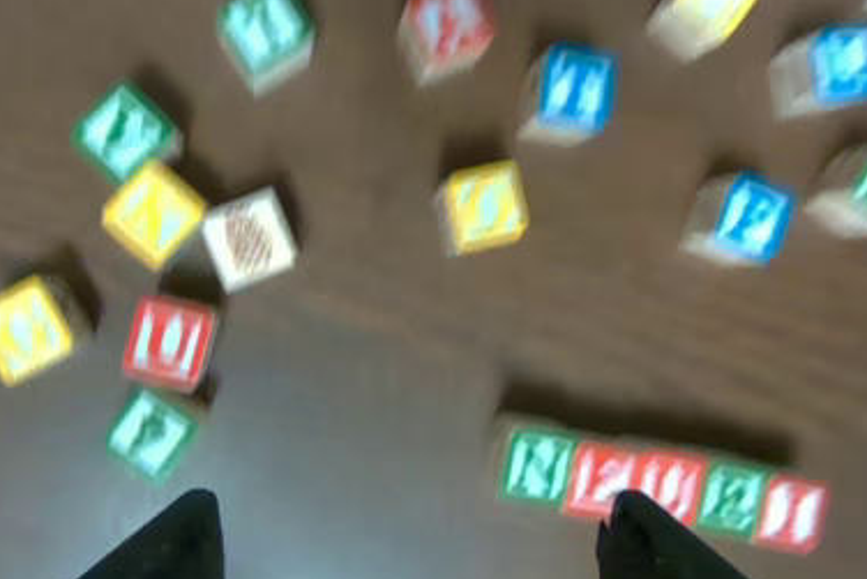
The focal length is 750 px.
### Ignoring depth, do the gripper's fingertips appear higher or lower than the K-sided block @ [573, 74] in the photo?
lower

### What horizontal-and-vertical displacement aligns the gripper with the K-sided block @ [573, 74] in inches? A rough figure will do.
3 inches to the right; 0 inches up

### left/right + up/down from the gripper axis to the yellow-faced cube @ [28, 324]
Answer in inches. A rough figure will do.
6 inches to the left; 3 inches down

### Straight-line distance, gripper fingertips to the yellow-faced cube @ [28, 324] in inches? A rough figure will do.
10 inches

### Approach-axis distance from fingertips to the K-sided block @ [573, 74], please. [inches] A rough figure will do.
10 inches

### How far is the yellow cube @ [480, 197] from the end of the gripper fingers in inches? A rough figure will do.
9 inches

